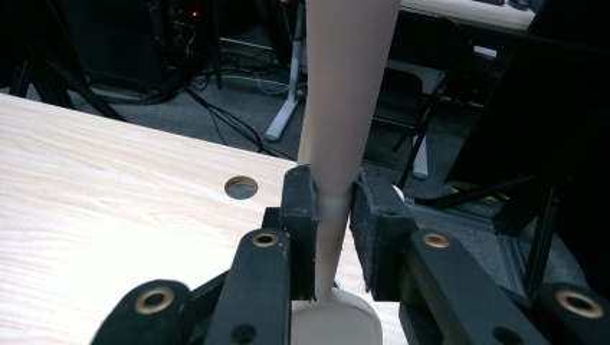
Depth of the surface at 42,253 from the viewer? 37.2 centimetres
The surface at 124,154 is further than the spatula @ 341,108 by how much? 43.6 centimetres
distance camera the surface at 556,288 6.1 centimetres
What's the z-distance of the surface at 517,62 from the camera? 98.1 centimetres
